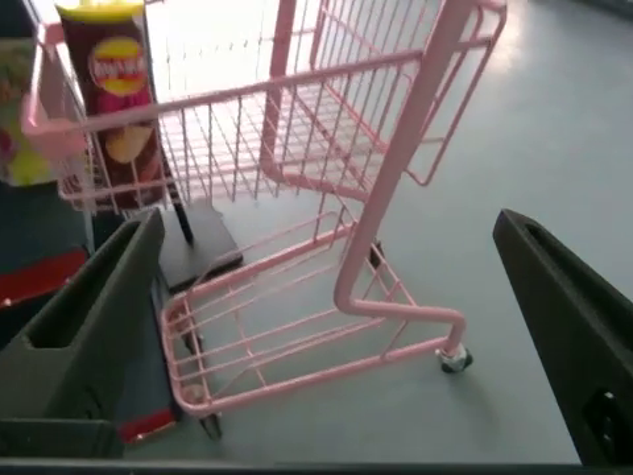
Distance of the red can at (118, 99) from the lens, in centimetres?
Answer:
37.3 cm
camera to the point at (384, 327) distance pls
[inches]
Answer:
40.9 in
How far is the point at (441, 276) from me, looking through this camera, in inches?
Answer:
46.3 in
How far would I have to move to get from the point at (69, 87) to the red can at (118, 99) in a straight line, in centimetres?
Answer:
25.4 cm
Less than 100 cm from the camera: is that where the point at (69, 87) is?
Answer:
yes
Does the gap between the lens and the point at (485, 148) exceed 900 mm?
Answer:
yes
